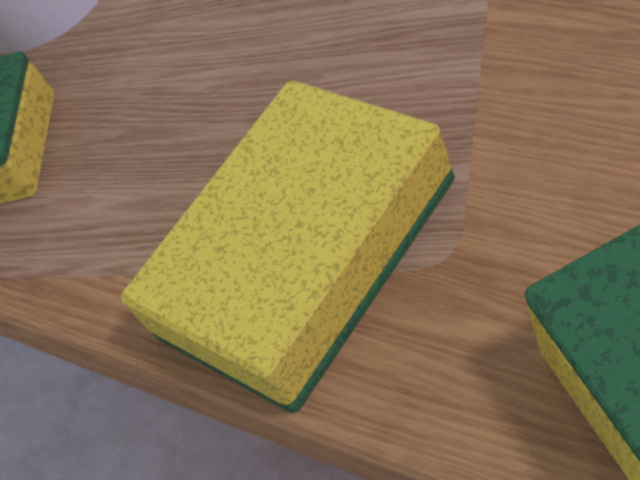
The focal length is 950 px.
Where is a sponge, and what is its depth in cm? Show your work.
Location: (292, 240)
Edges: (202, 364), (375, 106)
Apparent size = sqrt((375 - 202)^2 + (364 - 106)^2) = 311 px
Physical size: about 11.4 cm
Depth = focal length * physical size / apparent size = 950 * 11.4 / 311 = 34.8 cm
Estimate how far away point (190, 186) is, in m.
0.404
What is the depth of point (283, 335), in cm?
30.9
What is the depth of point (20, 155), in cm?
42.3
